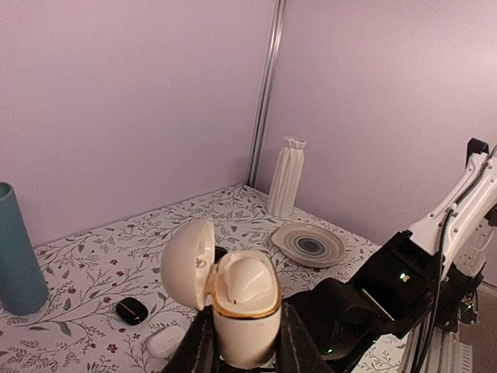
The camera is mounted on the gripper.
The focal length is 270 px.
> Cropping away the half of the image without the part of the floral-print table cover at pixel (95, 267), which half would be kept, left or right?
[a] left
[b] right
[a]
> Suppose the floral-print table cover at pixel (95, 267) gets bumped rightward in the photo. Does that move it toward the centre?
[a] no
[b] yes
[b]
